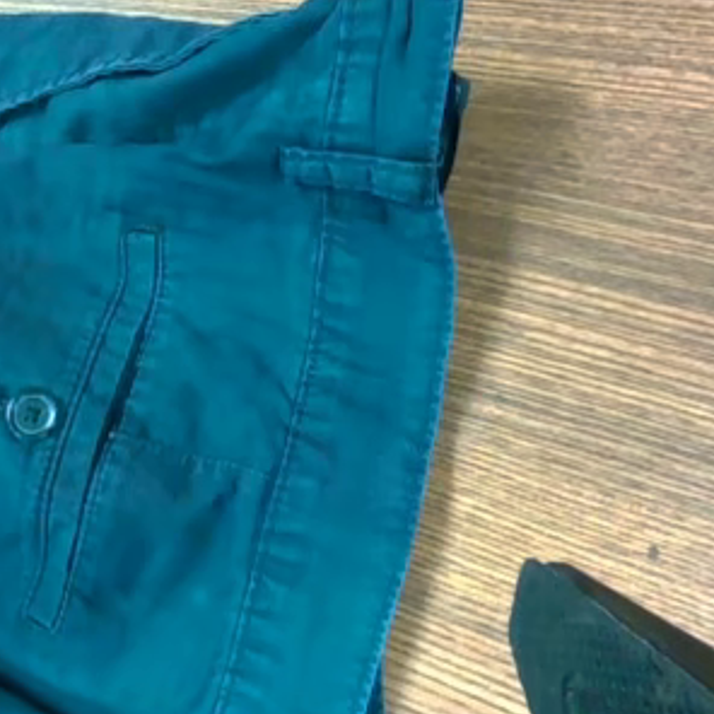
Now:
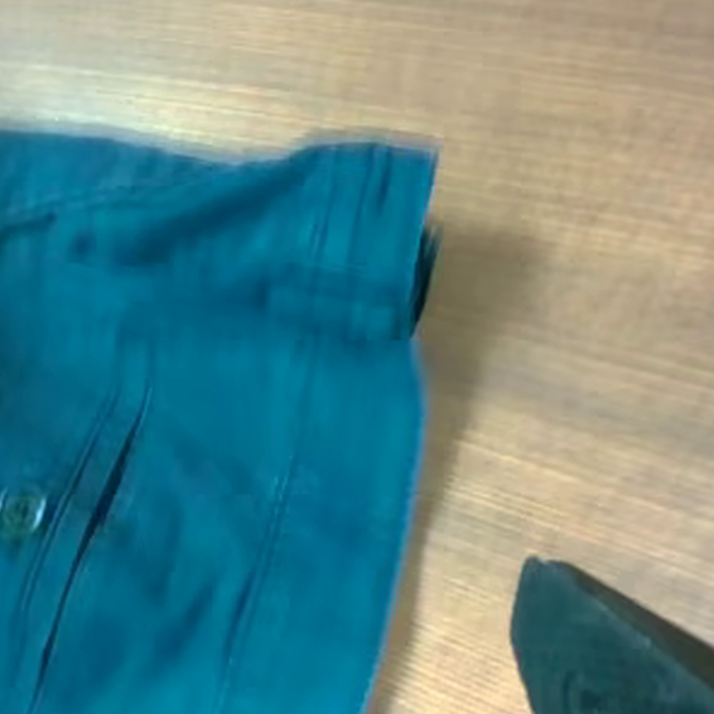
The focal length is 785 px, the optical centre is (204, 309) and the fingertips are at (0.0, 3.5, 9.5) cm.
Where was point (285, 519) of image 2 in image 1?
[310, 399]
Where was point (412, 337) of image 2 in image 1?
[440, 196]
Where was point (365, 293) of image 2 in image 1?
[389, 148]
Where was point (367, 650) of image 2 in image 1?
[400, 532]
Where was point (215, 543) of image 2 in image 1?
[238, 430]
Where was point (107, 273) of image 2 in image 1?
[107, 153]
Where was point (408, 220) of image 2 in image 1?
[434, 63]
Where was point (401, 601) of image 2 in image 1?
[433, 475]
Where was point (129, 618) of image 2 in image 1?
[154, 512]
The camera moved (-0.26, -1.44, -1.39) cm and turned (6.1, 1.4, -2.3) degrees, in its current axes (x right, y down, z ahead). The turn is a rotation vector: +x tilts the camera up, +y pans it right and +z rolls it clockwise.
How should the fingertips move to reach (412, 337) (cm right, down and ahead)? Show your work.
Same point in image 1: (440, 196)
Lens distortion: small
With the camera's turn undone = (440, 196) rotated by (-6.1, -1.4, 2.3) degrees = (420, 290)
Disparity in y = 290 - 337 = -47 px
Pixels from centre = 290 - 309 = -19 px
Depth = (focal length * move down - pixels from centre * move ahead) / disparity = (785 * (-1.44) - (-19) * (-1.39)) / (-47) = (-1130.4 - 26.41) / (-47) = -1156.81 / (-47) = 24.6 cm
Right of the camera = (x - centre x) * depth / focal length = (412 - 204) * 24.6 / 785 = 6.5 cm
Down from the camera = (y - centre y) * depth / focal length = (337 - 309) * 24.6 / 785 = 0.9 cm
Offset = (right, down, depth) - fingertips = (6.5, 0.9, 24.6) - (0.0, 3.5, 9.5) = (6.5, -2.6, 15.1) cm
If I closed now, would that point be between the fingertips? no
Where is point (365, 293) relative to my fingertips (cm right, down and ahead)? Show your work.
Same point in image 1: (389, 148)
Lens distortion: small
With the camera's turn undone = (389, 148) rotated by (-6.1, -1.4, 2.3) degrees = (371, 241)
Disparity in y = 241 - 293 = -52 px
Pixels from centre = 241 - 309 = -68 px
Depth = (focal length * move down - pixels from centre * move ahead) / disparity = (785 * (-1.44) - (-68) * (-1.39)) / (-52) = (-1130.4 - 94.52) / (-52) = -1224.92 / (-52) = 23.6 cm
Right of the camera = (x - centre x) * depth / focal length = (365 - 204) * 23.6 / 785 = 4.8 cm
Down from the camera = (y - centre y) * depth / focal length = (293 - 309) * 23.6 / 785 = -0.5 cm
Offset = (right, down, depth) - fingertips = (4.8, -0.5, 23.6) - (0.0, 3.5, 9.5) = (4.8, -4.0, 14.1) cm
If I closed now, would that point be between the fingertips? no
